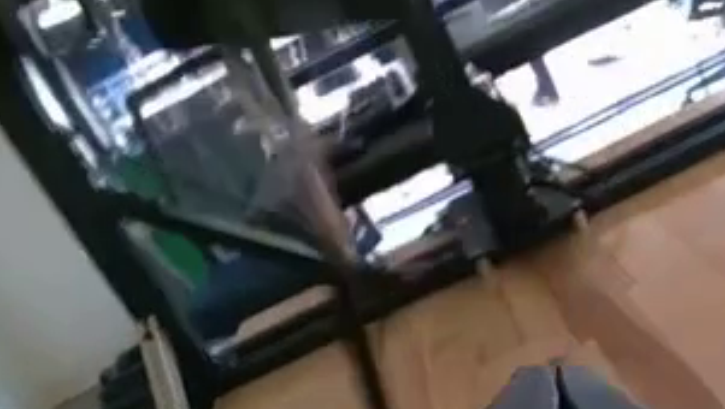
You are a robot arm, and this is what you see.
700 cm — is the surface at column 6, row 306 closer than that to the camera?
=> yes
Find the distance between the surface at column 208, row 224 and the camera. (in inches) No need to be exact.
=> 31 in
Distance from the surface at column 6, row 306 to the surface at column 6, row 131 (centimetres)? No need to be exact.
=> 291 cm
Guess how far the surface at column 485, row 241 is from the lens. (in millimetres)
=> 785 mm
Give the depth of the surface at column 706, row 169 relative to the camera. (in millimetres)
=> 733 mm
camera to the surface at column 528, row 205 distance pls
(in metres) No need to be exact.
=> 0.77 m
